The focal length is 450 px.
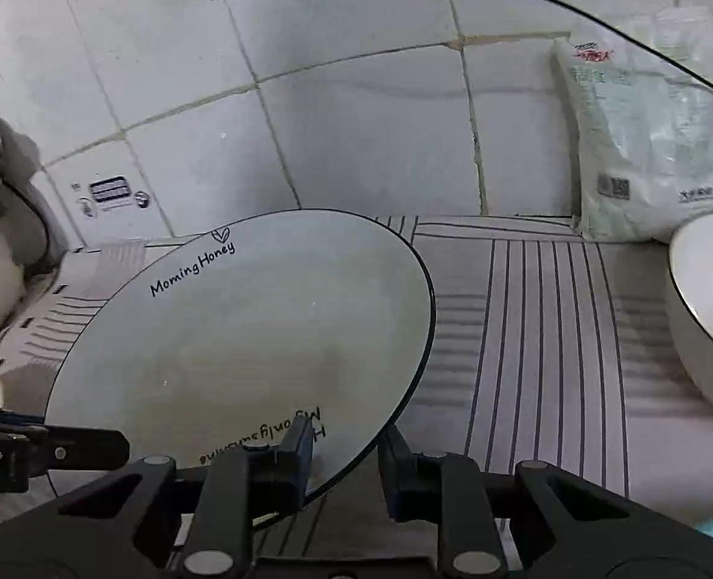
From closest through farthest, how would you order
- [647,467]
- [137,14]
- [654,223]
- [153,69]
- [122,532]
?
[122,532] < [647,467] < [654,223] < [137,14] < [153,69]

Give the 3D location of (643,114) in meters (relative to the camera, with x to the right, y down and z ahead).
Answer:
(0.161, -0.102, 0.204)

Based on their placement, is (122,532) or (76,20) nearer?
(122,532)

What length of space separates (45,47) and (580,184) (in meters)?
0.477

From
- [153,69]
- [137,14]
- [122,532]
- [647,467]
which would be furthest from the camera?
[153,69]

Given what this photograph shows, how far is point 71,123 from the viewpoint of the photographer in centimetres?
36.4

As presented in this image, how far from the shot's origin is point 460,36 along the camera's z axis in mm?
252

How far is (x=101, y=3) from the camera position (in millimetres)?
274

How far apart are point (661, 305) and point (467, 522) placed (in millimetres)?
216

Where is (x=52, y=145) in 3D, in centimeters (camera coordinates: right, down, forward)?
(-32.1, -16.2, 38.6)

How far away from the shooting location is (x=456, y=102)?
283 millimetres

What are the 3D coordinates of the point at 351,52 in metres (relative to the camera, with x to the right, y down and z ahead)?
(-0.003, -0.161, 0.277)

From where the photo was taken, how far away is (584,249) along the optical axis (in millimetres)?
266

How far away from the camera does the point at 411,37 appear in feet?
0.854

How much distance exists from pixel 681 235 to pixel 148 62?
1.252ft

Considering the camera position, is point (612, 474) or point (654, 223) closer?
point (612, 474)

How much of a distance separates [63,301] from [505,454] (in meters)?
0.426

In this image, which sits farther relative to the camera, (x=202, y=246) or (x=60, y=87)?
(x=60, y=87)

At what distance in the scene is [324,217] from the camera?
0.735ft

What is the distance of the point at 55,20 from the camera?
287 mm

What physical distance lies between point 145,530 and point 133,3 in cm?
37.0

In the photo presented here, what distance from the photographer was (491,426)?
19.0cm

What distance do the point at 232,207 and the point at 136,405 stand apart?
0.231m
